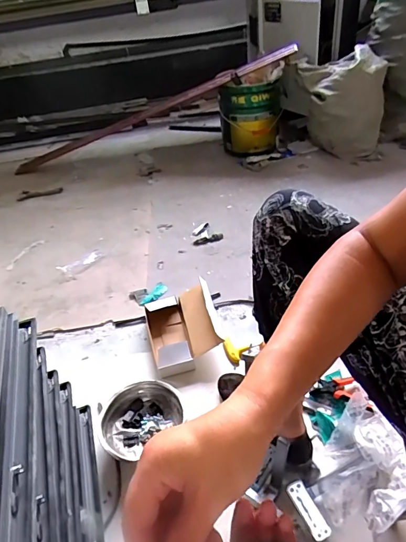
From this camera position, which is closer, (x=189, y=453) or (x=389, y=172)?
(x=189, y=453)

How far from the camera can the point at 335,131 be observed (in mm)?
1615

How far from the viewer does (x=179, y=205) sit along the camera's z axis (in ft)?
5.274

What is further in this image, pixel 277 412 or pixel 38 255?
pixel 38 255

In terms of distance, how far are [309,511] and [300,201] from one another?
1.718 ft

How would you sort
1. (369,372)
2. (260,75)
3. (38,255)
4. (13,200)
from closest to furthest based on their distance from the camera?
(369,372), (38,255), (260,75), (13,200)

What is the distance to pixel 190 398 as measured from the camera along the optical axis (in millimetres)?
911

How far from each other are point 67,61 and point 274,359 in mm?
2560

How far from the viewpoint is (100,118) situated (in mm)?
2551

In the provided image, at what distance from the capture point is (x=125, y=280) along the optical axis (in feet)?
4.326

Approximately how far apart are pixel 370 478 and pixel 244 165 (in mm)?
1417

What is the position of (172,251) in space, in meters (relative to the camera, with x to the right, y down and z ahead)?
(-0.107, -0.068, 1.395)

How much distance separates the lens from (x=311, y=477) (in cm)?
75.1

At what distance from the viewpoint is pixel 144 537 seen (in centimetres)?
25.1

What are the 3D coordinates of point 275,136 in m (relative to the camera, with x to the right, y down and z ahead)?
(0.348, -0.642, 1.892)

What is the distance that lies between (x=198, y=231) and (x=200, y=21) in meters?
1.424

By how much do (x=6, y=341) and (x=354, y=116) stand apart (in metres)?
1.550

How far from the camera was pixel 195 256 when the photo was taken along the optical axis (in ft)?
4.469

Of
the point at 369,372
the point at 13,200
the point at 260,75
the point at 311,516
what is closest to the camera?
the point at 369,372

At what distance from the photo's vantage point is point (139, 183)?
6.182 feet

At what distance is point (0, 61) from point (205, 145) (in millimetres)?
1407

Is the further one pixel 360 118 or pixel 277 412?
pixel 360 118

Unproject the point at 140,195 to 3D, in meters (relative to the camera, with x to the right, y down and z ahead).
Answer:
(-0.279, -0.338, 1.758)
